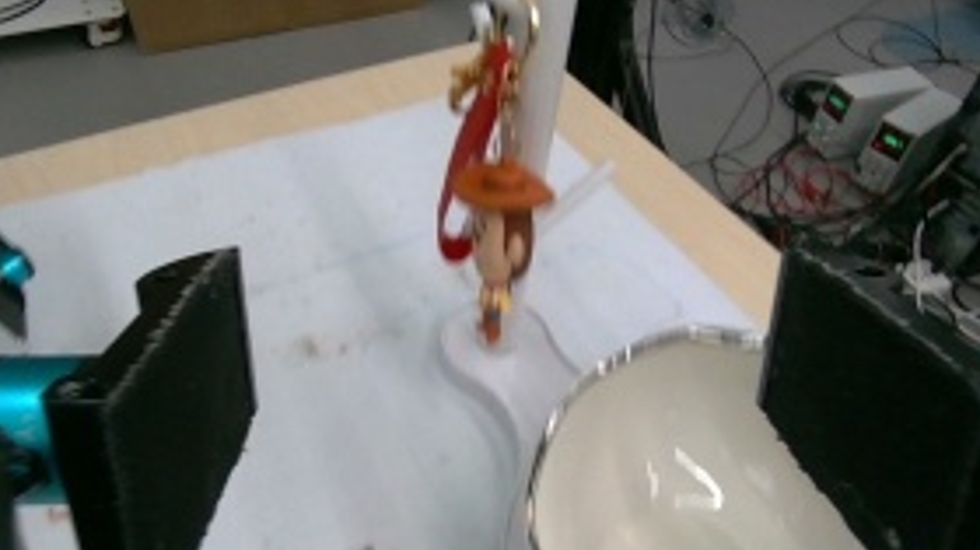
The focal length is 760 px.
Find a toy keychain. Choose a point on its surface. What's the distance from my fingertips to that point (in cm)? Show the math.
Where the fingertips would meet: pixel (507, 383), depth: about 11.2 cm
Toy keychain: pixel (495, 187), depth: about 26.7 cm
Ahead = object depth - fingertip depth = 26.7 - 11.2 = 15.5 cm
Right of the fingertips: about 0.8 cm
Down from the fingertips: about -5.9 cm
Straight-line distance = sqrt(ahead^2 + right^2 + down^2) = sqrt(15.5^2 + 0.8^2 + (-5.9)^2) = 16.6 cm
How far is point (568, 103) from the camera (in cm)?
58.7
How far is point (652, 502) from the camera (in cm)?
31.5
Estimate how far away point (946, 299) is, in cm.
135.7
